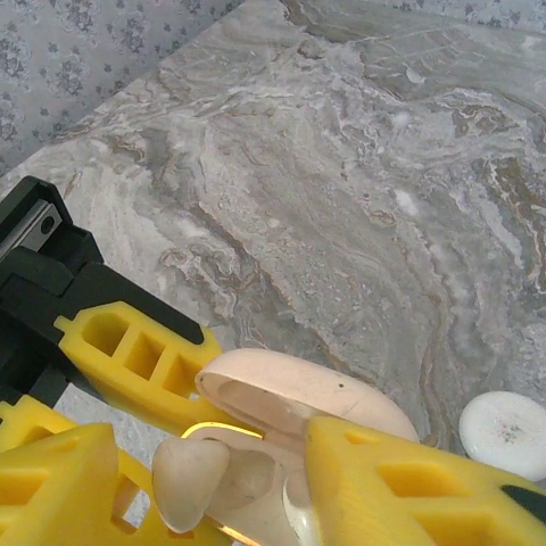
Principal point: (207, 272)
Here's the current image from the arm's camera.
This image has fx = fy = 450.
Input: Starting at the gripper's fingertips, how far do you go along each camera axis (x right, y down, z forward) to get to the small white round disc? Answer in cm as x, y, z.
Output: (16.7, 5.4, 15.1)
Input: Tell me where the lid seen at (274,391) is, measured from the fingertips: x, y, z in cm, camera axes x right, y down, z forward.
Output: (1.4, -1.0, 0.3)
